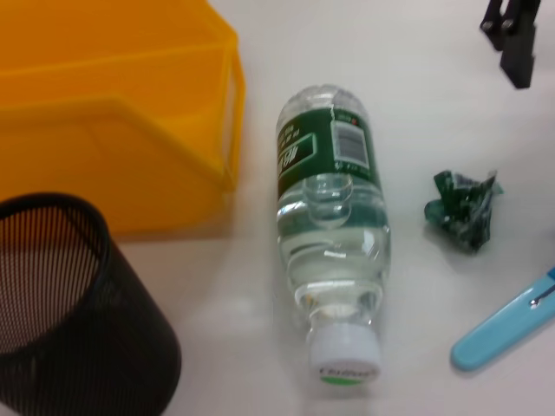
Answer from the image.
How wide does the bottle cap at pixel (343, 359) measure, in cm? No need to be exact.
3 cm
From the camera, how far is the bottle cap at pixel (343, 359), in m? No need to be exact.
0.23 m
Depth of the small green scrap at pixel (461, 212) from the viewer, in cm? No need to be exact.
30 cm
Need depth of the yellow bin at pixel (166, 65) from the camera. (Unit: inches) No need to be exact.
15 in
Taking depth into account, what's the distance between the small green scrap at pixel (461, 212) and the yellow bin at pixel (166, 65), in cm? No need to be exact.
22 cm
